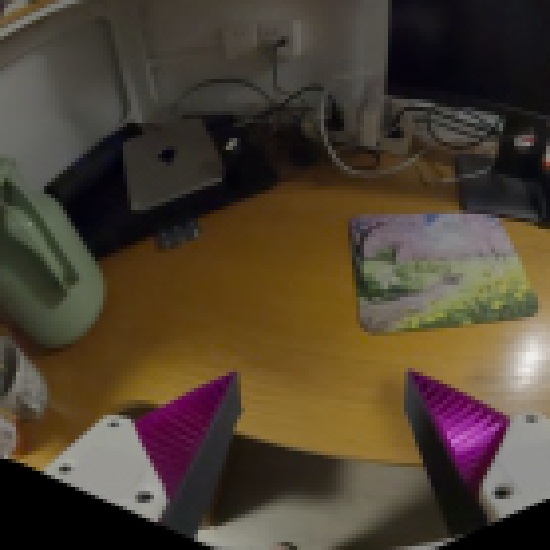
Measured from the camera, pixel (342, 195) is 58.6 centimetres away.
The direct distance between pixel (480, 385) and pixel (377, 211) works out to 32.6 centimetres.
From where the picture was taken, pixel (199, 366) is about 41.3 centimetres away.
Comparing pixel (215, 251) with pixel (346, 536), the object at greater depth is pixel (346, 536).
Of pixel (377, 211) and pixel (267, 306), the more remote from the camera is pixel (377, 211).
